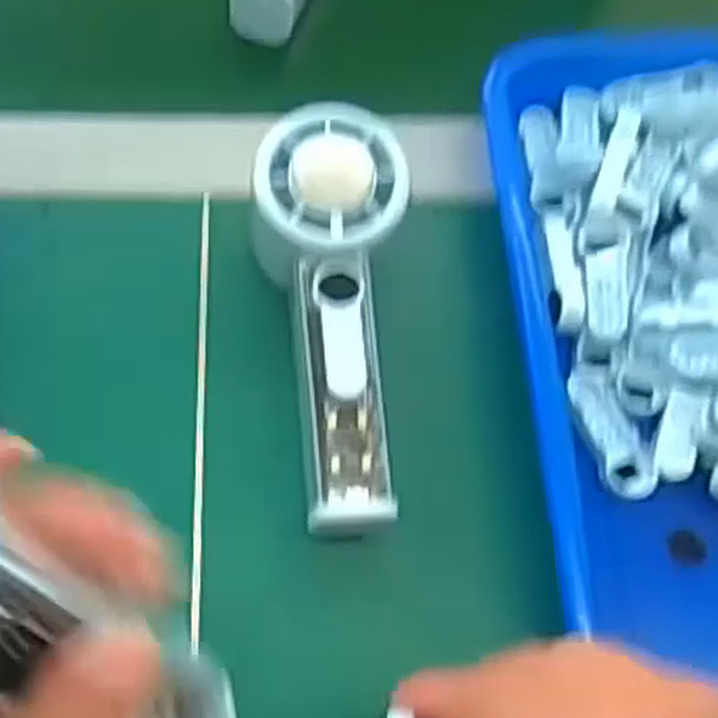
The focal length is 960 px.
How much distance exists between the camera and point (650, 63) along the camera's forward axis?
17.49 inches

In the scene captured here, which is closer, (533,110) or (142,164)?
(533,110)

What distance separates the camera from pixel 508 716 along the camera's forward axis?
27.3cm

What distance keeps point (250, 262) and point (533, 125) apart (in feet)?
0.44

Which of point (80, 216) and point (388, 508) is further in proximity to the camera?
point (80, 216)

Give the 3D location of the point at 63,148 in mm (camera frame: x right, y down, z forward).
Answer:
(-196, -140, 621)

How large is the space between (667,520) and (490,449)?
0.07 meters

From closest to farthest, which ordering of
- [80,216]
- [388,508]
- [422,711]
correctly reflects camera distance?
1. [422,711]
2. [388,508]
3. [80,216]

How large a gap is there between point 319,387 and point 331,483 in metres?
0.04

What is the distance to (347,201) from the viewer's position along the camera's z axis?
35.9cm

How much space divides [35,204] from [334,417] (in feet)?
0.53

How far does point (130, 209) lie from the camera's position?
408 millimetres

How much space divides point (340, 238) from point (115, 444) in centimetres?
13.3

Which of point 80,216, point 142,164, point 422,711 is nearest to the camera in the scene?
point 422,711

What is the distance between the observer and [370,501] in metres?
0.34

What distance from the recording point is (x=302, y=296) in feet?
1.19

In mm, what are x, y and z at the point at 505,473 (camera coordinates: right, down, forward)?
(59, 48, 415)

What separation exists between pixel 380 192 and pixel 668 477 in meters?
0.15

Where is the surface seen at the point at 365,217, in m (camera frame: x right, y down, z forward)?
(0.001, -0.052, 0.363)

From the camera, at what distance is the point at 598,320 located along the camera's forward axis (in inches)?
15.82

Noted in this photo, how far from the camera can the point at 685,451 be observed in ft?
1.27

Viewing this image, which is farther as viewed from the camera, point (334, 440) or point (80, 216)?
point (80, 216)

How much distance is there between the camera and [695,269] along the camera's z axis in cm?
41.6
